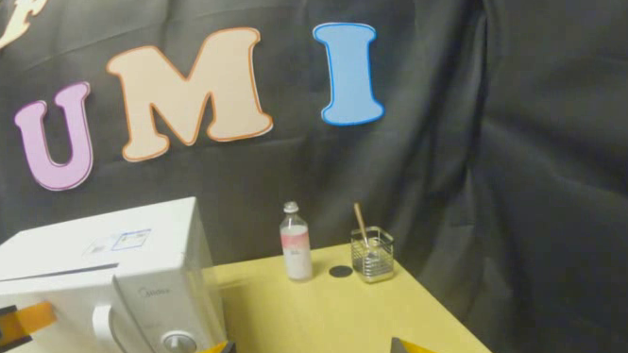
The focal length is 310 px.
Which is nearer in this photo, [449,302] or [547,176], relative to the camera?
[547,176]

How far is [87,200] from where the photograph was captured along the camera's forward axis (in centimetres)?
59.6

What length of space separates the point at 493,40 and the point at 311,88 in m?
0.536

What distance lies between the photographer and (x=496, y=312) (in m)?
0.734

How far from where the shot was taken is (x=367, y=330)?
43.5 cm

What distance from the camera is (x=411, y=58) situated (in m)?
0.689

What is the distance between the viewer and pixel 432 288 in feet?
2.753

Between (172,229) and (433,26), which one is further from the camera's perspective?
(433,26)

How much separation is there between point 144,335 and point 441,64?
0.857m

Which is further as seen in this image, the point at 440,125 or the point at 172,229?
the point at 440,125

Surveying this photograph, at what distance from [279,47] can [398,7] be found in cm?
34.4

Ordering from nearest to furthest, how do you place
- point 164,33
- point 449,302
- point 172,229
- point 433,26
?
point 172,229 < point 164,33 < point 433,26 < point 449,302

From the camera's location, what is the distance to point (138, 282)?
249 millimetres

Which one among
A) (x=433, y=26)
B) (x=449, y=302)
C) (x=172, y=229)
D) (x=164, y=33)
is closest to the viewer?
(x=172, y=229)

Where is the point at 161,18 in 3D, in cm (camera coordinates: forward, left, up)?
(55.6, 35.0, 44.6)

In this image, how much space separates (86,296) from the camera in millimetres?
227

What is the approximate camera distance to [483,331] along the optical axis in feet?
2.543

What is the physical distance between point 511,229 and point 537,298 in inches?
9.29

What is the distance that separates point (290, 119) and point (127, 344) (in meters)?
0.583

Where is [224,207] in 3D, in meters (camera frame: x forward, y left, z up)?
(0.681, 0.209, -0.077)

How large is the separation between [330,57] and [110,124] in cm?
53.5

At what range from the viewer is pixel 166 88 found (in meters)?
0.597

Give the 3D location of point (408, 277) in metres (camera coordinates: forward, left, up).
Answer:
(0.579, -0.200, -0.235)
